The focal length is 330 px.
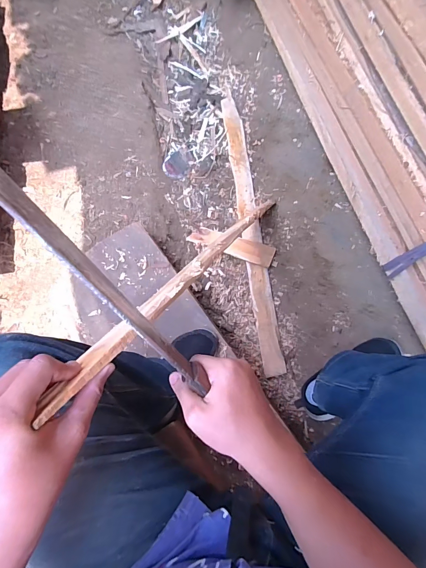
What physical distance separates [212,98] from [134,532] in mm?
1100

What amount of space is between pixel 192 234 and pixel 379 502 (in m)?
0.76

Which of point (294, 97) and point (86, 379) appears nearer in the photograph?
point (86, 379)

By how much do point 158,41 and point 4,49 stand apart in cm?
52.1

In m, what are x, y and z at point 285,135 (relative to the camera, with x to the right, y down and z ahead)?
(0.209, -0.427, 0.935)

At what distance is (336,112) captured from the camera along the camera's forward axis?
0.75 metres

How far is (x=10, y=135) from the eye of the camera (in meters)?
1.02

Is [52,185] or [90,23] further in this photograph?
[90,23]

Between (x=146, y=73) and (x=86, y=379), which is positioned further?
(x=146, y=73)

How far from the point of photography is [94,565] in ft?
1.09

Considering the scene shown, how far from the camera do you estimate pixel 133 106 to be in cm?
102.6

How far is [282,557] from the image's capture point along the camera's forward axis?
37.3 centimetres

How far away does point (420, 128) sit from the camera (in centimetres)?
59.0

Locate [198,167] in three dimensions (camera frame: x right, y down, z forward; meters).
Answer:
(-0.044, -0.368, 1.026)

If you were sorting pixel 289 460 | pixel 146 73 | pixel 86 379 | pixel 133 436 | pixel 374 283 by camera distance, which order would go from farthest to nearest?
pixel 146 73
pixel 374 283
pixel 133 436
pixel 289 460
pixel 86 379

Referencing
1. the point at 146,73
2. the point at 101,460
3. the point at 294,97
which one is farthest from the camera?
the point at 146,73

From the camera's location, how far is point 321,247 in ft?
2.87

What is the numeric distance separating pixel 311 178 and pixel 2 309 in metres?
0.91

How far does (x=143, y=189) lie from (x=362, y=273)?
0.66 m

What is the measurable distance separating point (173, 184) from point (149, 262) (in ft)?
1.12

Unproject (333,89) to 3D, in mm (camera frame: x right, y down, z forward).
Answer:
(273, -441, 739)

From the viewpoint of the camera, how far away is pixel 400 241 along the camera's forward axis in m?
0.67

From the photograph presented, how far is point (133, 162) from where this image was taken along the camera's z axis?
0.99 metres
